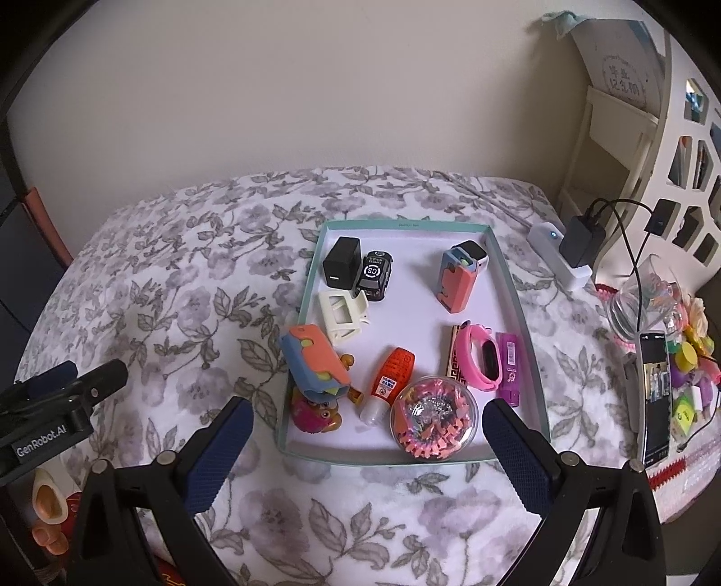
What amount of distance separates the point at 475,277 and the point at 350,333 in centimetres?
13.4

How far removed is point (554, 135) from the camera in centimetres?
39.7

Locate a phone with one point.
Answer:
(654,397)

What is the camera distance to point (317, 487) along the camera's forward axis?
0.204 meters

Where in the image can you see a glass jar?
(655, 308)

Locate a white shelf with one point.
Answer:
(676, 135)

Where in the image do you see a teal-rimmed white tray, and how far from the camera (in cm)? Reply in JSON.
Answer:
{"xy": [315, 272], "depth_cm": 31.9}

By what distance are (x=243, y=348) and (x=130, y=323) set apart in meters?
0.236

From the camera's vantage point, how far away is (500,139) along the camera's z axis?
0.443 metres

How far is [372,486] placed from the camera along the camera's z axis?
20.4 cm

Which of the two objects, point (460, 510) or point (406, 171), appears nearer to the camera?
point (460, 510)

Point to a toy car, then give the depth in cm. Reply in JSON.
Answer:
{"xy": [375, 275], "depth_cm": 29.8}

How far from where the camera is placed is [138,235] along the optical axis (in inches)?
18.74

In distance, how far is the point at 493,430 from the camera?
9.4 cm

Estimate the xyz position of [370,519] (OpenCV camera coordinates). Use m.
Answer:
(0.004, 0.167, 0.186)

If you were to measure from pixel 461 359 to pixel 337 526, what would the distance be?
18.1 centimetres

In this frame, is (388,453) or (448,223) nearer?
(388,453)

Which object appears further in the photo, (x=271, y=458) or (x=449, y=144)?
(x=449, y=144)

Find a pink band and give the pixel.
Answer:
(482, 361)

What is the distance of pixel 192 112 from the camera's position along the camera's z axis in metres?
0.427

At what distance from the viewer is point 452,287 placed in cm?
27.2

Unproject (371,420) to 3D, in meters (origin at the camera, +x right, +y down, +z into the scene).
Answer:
(0.005, 0.086, 0.224)

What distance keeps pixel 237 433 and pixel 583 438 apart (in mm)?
309
